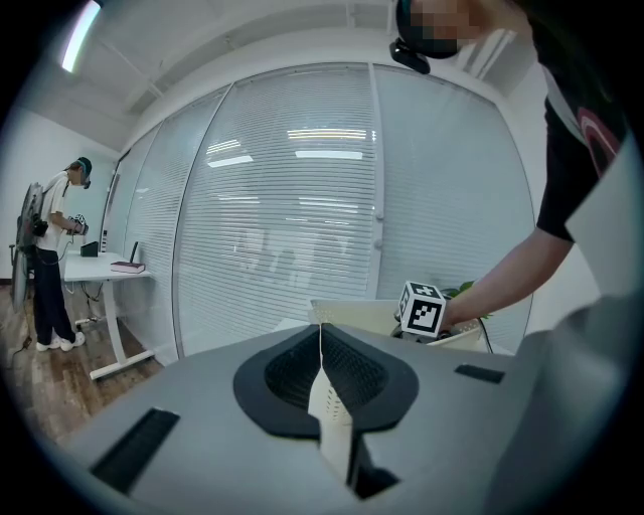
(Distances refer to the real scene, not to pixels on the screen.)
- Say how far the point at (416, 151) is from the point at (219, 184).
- Going straight from the point at (416, 151) to the point at (219, 184) covers 98.1 centimetres.
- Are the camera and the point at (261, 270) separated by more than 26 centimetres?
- yes
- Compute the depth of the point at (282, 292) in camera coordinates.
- Along the camera's viewing axis, the point at (282, 292) is 59.8 centimetres out.
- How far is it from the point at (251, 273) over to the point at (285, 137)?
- The distance separating the point at (251, 273) and the point at (285, 137) is roughly 67.6 centimetres.
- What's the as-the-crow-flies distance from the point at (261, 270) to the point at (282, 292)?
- The vector from the point at (261, 270) to the point at (282, 292) has a length of 13.0 centimetres.
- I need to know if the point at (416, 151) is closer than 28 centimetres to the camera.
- no
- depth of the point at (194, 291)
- Looking through the camera, the point at (194, 291) is about 66.5 centimetres away.
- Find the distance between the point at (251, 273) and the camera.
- The depth of the point at (251, 273) is 62.0 centimetres.
